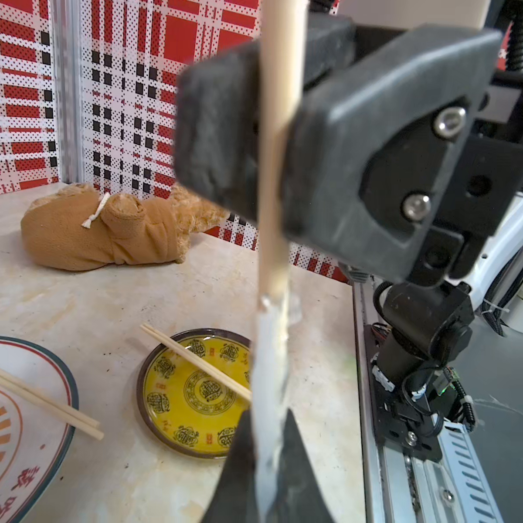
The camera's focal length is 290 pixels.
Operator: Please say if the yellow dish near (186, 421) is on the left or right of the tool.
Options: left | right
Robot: left
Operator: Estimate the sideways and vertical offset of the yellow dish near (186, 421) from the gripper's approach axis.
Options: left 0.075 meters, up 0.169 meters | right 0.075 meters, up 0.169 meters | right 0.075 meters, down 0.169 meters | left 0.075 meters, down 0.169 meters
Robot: left 0.075 meters, down 0.169 meters
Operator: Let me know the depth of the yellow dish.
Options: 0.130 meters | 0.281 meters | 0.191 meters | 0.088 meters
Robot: 0.281 meters
